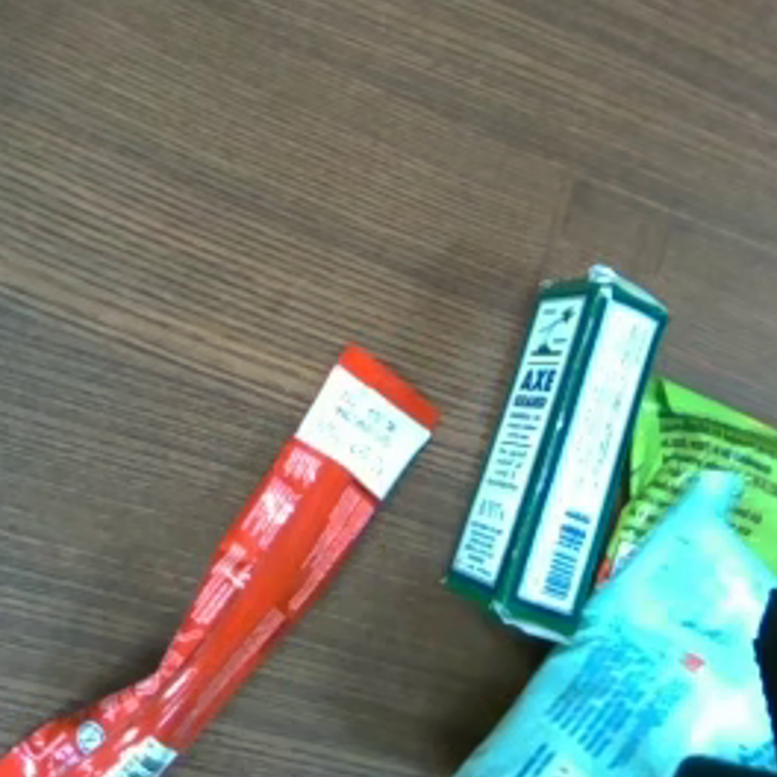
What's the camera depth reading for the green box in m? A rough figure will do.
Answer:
0.25 m
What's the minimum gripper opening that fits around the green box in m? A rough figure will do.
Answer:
0.04 m
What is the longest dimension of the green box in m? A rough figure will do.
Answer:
0.10 m
